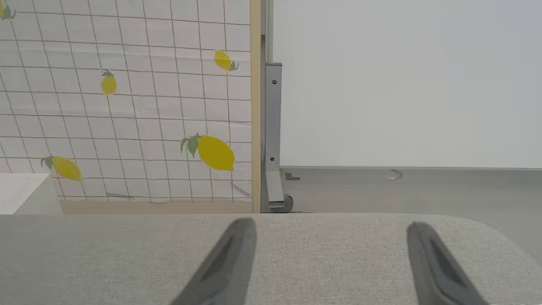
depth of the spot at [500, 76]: 101.2 centimeters
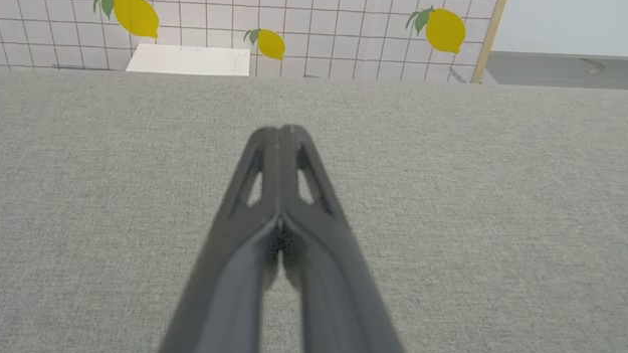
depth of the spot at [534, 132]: 40.6 centimeters
